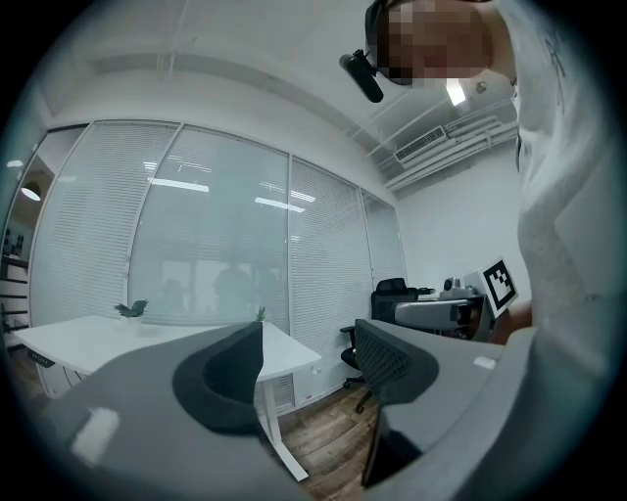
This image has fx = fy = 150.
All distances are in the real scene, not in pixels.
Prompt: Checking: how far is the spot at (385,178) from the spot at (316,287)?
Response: 264 centimeters

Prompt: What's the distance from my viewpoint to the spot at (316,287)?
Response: 121 centimeters

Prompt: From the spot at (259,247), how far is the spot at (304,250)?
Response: 37 centimeters

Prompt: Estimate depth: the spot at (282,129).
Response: 137 centimeters

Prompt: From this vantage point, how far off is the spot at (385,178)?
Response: 261 centimeters

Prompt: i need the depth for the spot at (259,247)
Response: 102 centimeters

